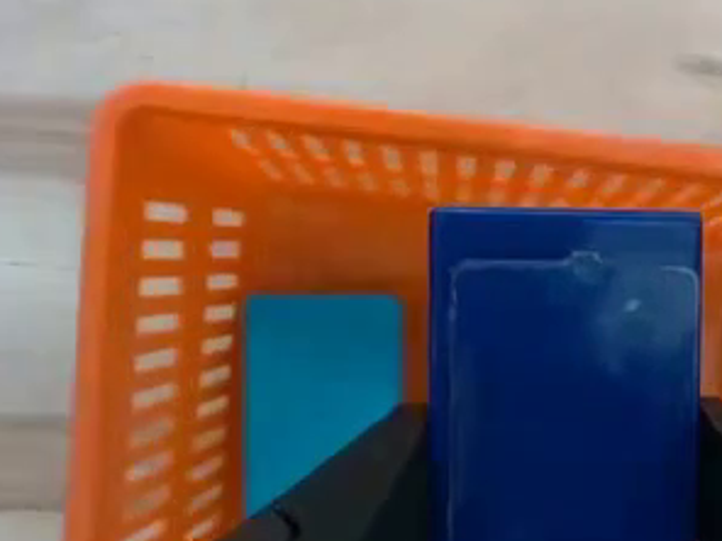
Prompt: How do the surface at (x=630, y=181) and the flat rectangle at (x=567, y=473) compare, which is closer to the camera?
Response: The flat rectangle at (x=567, y=473).

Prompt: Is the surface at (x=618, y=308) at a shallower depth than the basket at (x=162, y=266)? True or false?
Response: True.

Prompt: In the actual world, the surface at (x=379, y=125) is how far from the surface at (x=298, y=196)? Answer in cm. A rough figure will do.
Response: Approx. 6 centimeters.

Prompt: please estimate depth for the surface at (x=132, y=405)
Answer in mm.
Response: Approx. 156 millimeters.

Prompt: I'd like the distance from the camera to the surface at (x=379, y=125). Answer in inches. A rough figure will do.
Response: Approx. 5 inches.

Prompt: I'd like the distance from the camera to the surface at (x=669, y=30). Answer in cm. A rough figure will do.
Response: Approx. 19 centimeters.

